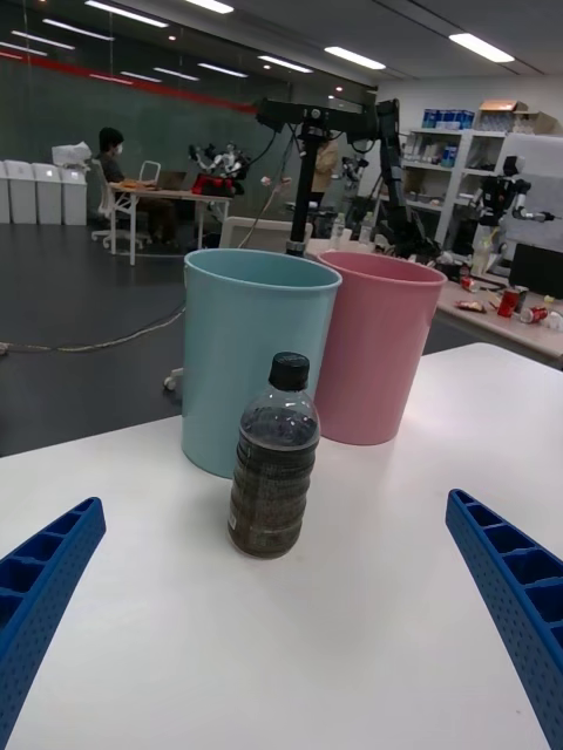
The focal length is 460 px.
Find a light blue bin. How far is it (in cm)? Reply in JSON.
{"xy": [235, 316], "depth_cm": 42.6}
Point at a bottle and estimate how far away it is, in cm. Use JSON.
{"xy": [278, 441], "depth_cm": 36.2}
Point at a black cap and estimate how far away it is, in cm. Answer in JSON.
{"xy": [286, 370], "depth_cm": 35.7}
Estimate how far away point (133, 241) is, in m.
4.708
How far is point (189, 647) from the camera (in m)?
0.324
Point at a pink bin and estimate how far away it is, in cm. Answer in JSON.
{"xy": [378, 332], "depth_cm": 53.5}
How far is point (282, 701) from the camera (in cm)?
29.7
